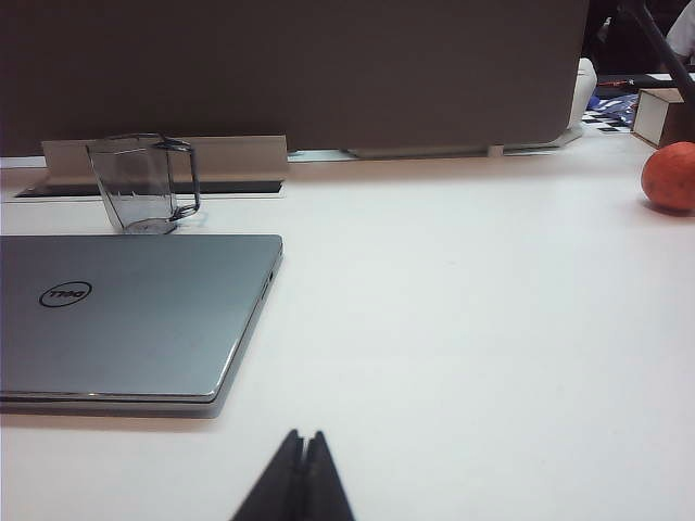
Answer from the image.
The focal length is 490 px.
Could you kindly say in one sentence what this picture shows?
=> It shows a white tabletop with a closed grey laptop, a clear glass mug and a round orange-red object, seen from above a dark gripper.
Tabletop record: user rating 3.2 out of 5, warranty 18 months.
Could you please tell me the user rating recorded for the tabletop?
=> 3.2 out of 5
What distance is the orange ball at pixel 671,176 from the camera at? Roughly is fine. Write numbers in words.
=> Fifty-four centimetres.
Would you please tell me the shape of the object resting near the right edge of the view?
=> It is round, like a ball.
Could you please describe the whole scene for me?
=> A closed grey laptop lies on the left of a white tabletop, with a clear glass mug standing behind it. A round orange-red object sits at the far right, and a large dark panel stretches across the back. Two dark gripper tips show at the bottom edge.
